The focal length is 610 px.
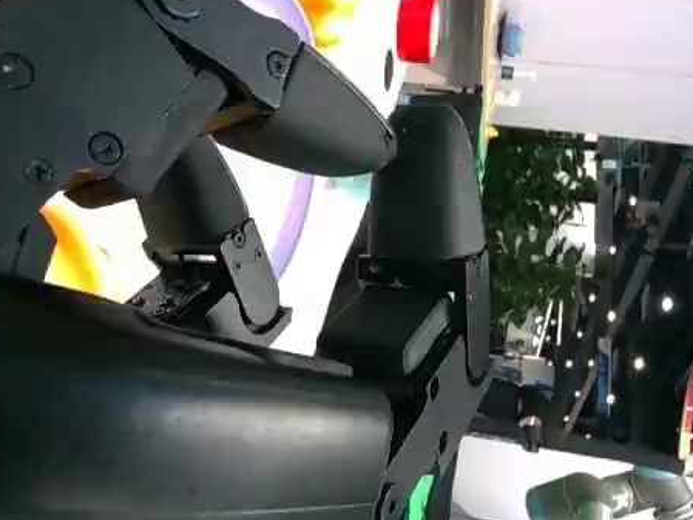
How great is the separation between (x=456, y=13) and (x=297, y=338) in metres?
1.86

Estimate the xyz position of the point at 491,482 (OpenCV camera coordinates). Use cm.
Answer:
(45.9, 70.6, 187.6)

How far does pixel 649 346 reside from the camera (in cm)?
479.3

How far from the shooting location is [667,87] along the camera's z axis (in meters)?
2.26

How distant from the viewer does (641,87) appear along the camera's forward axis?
90.01 inches

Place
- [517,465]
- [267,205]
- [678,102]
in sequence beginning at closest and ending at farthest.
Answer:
[267,205] → [517,465] → [678,102]

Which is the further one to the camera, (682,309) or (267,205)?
(682,309)

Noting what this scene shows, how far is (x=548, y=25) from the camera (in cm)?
222.7

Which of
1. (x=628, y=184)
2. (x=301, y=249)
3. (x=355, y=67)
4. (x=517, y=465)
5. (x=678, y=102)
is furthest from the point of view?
(x=628, y=184)

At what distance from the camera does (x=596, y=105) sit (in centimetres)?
239.6

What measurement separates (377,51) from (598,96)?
193.7 cm

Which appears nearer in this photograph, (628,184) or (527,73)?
(527,73)

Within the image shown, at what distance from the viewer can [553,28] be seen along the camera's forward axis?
2.23 metres

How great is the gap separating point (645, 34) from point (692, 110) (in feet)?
1.27

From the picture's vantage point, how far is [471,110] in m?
1.21

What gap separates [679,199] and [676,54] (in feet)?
8.17

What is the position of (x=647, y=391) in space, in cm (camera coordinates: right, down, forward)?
(257.4, 112.9, 494.8)

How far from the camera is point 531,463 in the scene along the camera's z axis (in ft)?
6.11

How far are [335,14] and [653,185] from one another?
459.2 centimetres

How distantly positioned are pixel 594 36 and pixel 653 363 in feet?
11.69

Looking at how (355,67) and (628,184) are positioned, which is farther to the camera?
(628,184)

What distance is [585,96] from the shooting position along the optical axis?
2381 mm

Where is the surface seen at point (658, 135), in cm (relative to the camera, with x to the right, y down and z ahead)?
(130.2, -52.5, 241.2)
